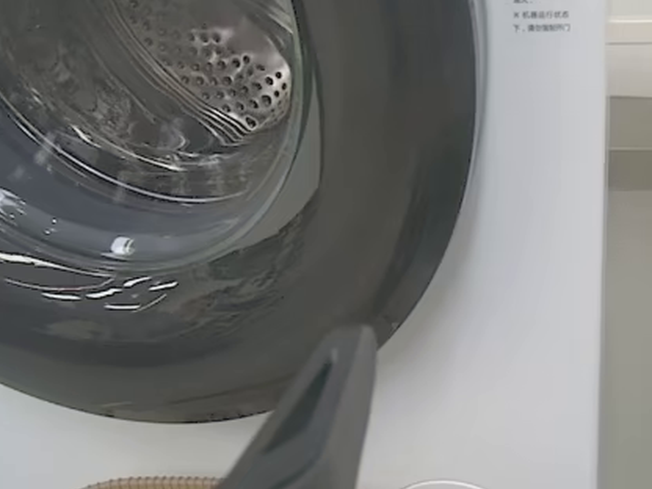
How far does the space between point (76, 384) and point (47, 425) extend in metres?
0.109

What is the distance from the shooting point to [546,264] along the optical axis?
42.0 cm

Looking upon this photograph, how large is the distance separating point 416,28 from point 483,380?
238 millimetres

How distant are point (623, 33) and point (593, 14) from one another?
2.614 ft

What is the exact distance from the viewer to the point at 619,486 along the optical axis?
63.9 cm

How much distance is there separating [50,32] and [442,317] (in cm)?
31.6

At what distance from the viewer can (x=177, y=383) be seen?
49.5cm

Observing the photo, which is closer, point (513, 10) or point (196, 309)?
point (513, 10)

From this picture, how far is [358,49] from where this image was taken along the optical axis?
14.01 inches

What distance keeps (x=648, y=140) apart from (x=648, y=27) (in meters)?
0.166

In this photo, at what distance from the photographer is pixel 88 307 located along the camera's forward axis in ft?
1.666

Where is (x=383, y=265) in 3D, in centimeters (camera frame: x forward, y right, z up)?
(39.9, 2.9, -1.1)

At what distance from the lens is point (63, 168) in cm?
57.2

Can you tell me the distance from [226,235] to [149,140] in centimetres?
11.5

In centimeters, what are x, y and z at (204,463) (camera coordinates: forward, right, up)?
(58.7, -8.4, -15.7)

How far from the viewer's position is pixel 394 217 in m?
0.382

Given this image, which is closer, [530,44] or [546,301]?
[530,44]

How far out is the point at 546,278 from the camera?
42.5 cm

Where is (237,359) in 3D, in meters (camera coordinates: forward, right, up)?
(0.469, -0.049, -0.067)

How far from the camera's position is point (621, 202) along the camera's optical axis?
1.067m
